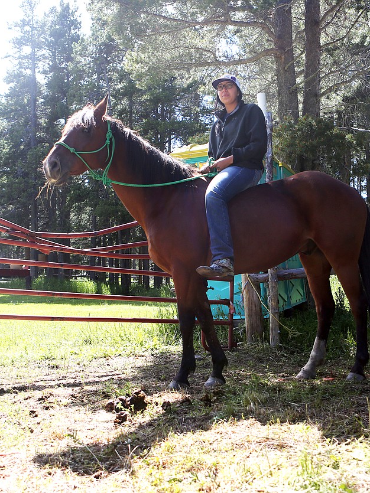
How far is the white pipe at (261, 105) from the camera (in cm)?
567.6
